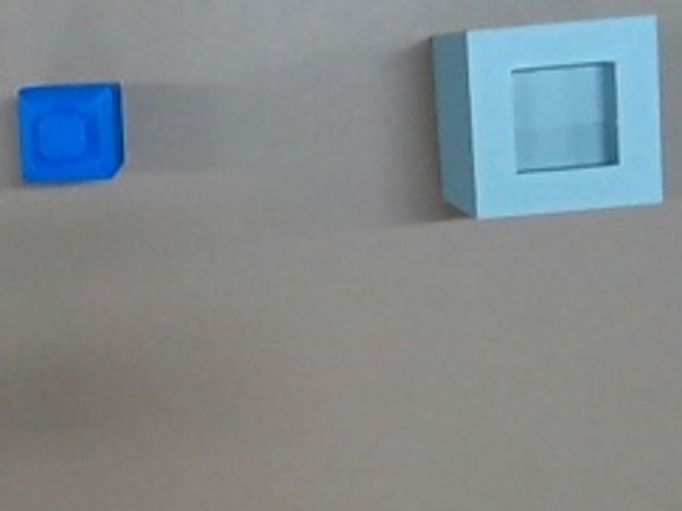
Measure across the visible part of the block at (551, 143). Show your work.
True size ≈ 8.9 cm
Edge pixels: (543, 26), (557, 211)
Size in pixels = √((557 − 543)² + (211 − 26)²) = 186 px
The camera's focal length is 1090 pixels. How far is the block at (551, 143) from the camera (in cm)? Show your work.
Depth = focal length × true size ÷ size in pixels = 1090 × 8.9 ÷ 186 = 52.2 cm
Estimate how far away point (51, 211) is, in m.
0.600
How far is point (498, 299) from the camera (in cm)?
60.8
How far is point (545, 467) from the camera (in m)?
0.621
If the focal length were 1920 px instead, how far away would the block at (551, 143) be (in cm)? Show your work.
Depth = focal length × true size ÷ size in pixels = 1920 × 8.9 ÷ 186 = 91.9 cm
